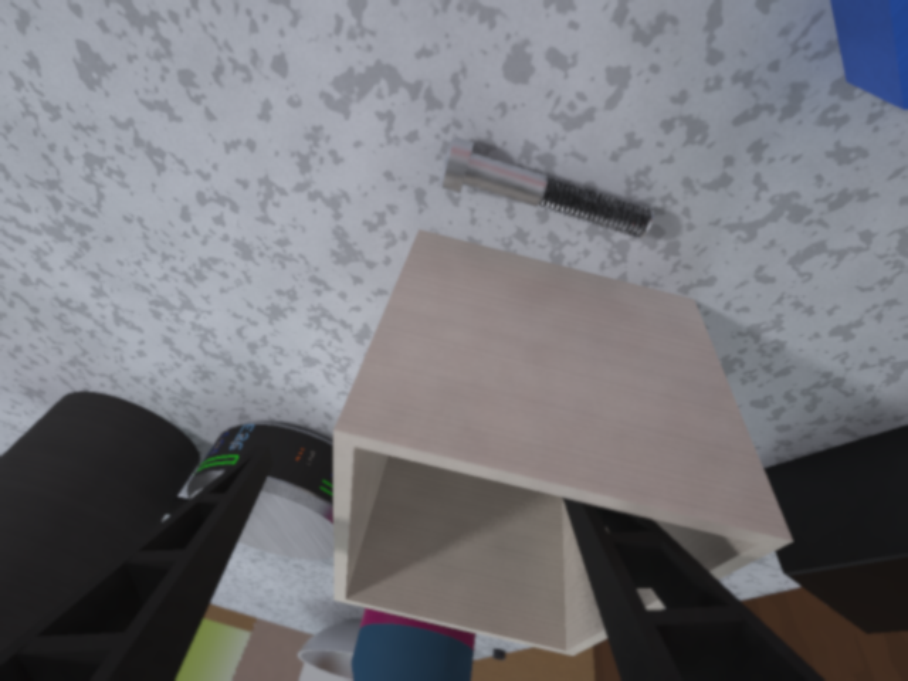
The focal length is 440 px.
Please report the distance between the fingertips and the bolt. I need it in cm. 7.8 centimetres.
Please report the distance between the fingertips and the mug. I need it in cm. 16.8 centimetres.
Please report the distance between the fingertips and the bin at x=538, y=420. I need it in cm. 5.0 centimetres.
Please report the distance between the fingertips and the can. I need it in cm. 9.4 centimetres.
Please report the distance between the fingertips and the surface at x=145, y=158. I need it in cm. 11.5 centimetres.
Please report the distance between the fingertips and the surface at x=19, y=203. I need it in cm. 15.5 centimetres.
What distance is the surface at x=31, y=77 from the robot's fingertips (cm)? 14.3 centimetres.
